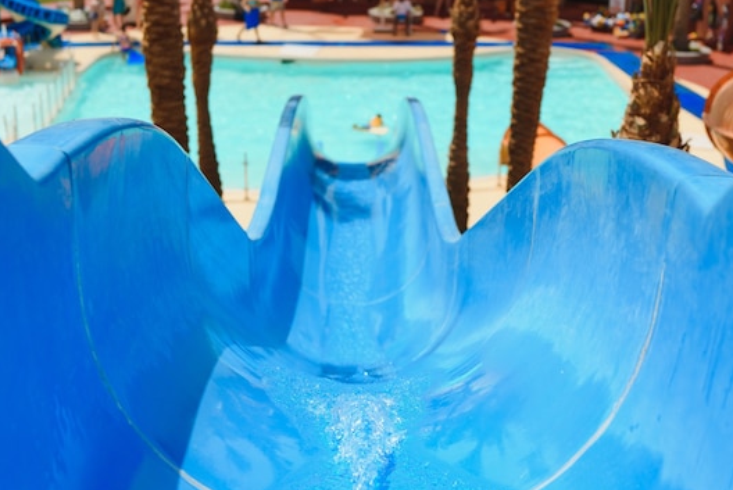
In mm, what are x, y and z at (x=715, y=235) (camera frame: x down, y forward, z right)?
(-31, 2906, 1100)

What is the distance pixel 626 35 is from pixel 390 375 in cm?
2054

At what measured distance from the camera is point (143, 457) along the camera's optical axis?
11.4ft

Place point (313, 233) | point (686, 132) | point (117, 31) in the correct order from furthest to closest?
1. point (117, 31)
2. point (686, 132)
3. point (313, 233)

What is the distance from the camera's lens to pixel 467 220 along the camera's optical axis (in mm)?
11571

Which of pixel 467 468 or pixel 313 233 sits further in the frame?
pixel 313 233

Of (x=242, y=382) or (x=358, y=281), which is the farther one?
(x=358, y=281)

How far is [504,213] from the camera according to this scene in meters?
5.63

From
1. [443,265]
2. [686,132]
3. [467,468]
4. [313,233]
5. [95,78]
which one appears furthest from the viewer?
[95,78]

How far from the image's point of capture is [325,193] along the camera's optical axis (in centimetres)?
1108

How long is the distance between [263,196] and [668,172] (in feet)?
17.9

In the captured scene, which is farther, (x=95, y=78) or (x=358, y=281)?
(x=95, y=78)

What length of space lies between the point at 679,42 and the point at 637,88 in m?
14.0

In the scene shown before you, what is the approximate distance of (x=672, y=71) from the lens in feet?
26.2

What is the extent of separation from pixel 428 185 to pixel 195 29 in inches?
143

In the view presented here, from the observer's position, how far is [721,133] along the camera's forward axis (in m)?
10.3

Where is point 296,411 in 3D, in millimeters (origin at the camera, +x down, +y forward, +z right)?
(781, 4362, -329)

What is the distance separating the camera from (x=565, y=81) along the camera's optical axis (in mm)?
21029

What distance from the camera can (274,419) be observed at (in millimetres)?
4242

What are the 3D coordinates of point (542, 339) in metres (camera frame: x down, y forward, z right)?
(0.44, 4.35, 0.83)

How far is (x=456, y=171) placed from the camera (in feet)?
37.6

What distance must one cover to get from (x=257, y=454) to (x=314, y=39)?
20358mm

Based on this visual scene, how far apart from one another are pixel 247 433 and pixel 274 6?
73.8ft
